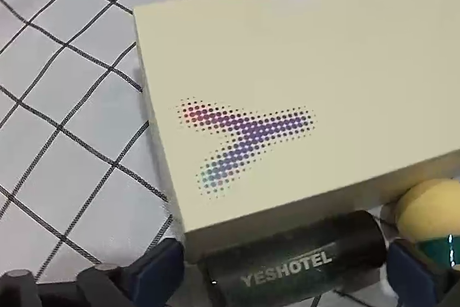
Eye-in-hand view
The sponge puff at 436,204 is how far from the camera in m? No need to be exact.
0.15 m.
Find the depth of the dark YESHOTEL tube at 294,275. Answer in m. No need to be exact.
0.14 m.
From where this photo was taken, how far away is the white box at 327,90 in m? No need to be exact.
0.14 m.
